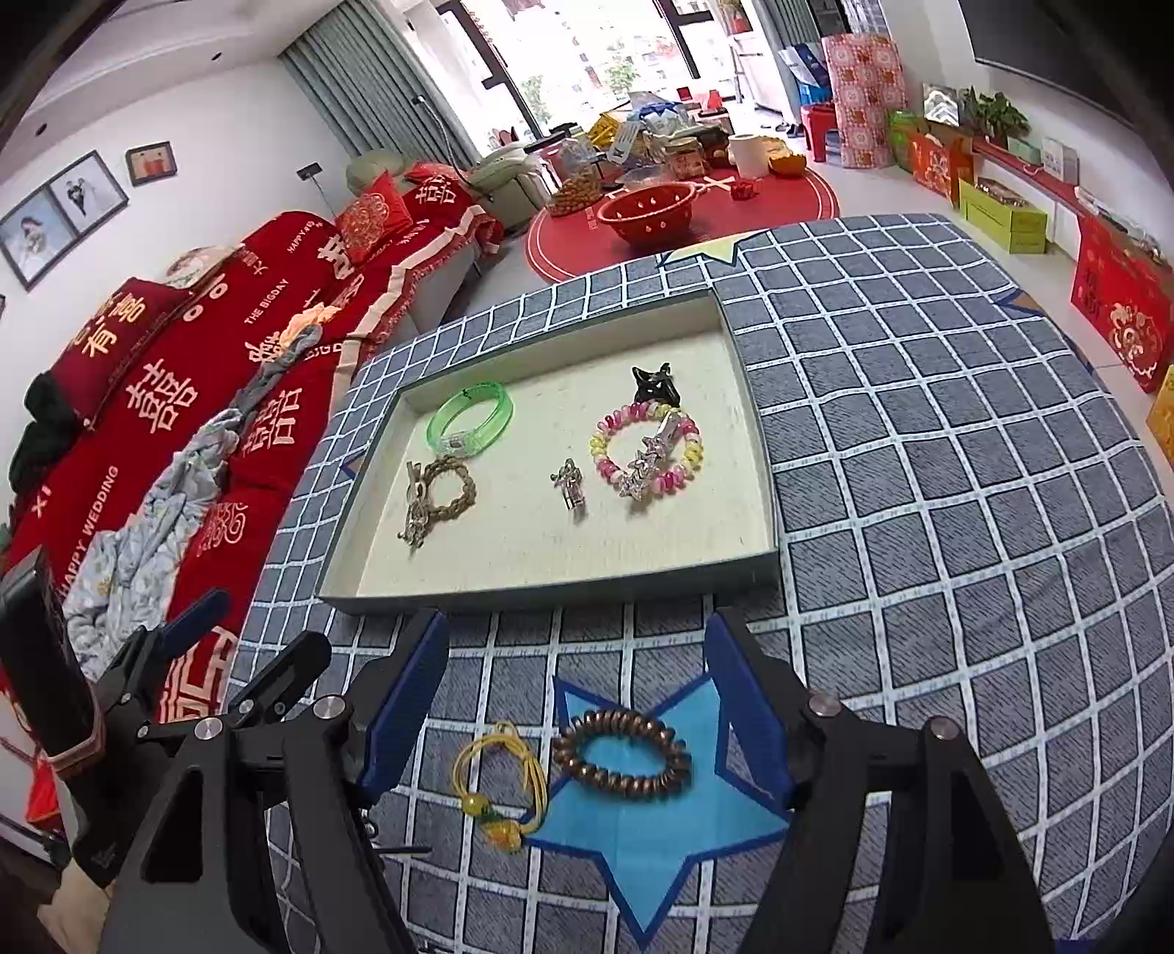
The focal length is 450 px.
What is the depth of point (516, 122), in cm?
325.5
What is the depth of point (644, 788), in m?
0.157
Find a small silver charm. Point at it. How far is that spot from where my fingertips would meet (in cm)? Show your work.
Where the fingertips would meet: at (578, 625), depth ≈ 12.9 cm
Small silver charm: at (569, 478), depth ≈ 26.4 cm
Forward = object depth - fingertip depth = 26.4 - 12.9 = 13.5 cm
Right of the fingertips ≈ -0.4 cm
Down from the fingertips ≈ -5.0 cm
Straight-line distance = √(forward² + right² + down²) = √(13.5² + (-0.4)² + (-5.0)²) = 14.4 cm
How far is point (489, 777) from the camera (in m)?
0.193
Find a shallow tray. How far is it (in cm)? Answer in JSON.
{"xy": [515, 551], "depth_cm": 26.4}
